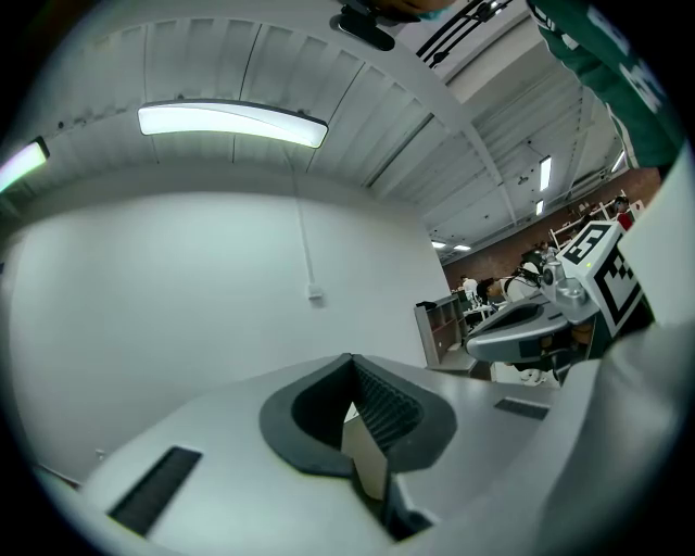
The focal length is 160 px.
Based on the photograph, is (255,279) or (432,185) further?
(432,185)

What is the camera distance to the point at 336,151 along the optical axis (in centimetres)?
129.5

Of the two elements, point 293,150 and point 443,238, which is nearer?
point 293,150

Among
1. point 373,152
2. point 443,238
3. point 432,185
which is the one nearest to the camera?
point 373,152

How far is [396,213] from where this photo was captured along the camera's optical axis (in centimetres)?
197.6

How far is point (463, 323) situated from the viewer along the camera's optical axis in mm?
1789

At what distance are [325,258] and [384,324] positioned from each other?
28.26 inches

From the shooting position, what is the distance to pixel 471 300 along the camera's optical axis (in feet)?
10.946

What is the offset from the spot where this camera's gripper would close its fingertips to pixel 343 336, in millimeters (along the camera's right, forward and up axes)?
(-39, 986, -365)

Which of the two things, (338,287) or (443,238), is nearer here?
(338,287)

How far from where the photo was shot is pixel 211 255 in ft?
2.679

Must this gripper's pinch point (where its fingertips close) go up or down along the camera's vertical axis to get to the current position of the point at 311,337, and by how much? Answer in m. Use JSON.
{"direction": "down", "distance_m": 0.334}

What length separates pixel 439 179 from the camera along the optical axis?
1.905 metres

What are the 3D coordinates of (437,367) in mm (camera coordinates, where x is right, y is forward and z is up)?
(825, 1297, -853)

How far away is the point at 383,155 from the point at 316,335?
1757mm

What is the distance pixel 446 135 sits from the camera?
1058mm

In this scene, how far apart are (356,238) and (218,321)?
47.85 inches

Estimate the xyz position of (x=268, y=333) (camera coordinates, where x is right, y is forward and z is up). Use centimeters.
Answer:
(-45.9, 86.4, -33.6)

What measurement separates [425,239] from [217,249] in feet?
7.580

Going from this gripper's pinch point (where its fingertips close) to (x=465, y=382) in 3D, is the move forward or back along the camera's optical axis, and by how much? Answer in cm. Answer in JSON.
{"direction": "back", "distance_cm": 5.0}

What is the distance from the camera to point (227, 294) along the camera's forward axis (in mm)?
810

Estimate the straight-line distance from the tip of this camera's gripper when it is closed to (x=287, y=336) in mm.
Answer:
938

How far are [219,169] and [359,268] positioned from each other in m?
1.437

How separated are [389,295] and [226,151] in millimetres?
1870

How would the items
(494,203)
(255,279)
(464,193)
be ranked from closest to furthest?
1. (255,279)
2. (464,193)
3. (494,203)

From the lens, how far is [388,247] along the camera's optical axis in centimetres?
164.7

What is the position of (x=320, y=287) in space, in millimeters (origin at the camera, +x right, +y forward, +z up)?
(-191, 1130, -79)
